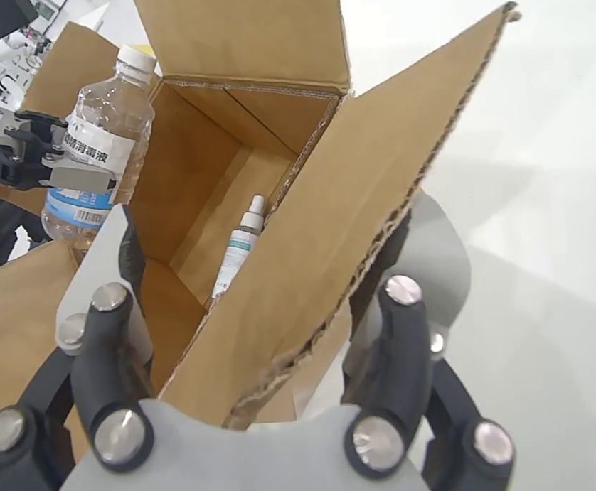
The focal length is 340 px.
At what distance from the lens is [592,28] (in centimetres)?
27.5

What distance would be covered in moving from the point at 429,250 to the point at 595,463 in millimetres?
218

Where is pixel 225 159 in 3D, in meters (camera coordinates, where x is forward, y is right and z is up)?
(0.449, -0.101, 0.116)

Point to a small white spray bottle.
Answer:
(242, 249)

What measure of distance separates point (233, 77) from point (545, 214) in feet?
0.865

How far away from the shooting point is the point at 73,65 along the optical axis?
1.138ft

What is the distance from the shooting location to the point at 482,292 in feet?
0.892

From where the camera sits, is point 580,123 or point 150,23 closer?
point 580,123

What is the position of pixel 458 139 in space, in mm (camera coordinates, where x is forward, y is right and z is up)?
(319, 147, 97)

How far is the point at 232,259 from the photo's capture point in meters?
0.371

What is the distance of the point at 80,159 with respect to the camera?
24.8cm

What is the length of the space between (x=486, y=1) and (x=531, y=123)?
163mm

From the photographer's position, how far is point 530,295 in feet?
0.833

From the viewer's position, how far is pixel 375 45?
0.415m

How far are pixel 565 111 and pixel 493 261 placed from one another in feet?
0.447

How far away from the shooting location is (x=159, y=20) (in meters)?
0.300

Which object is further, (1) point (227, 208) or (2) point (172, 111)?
(1) point (227, 208)

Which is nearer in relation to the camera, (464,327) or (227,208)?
(464,327)
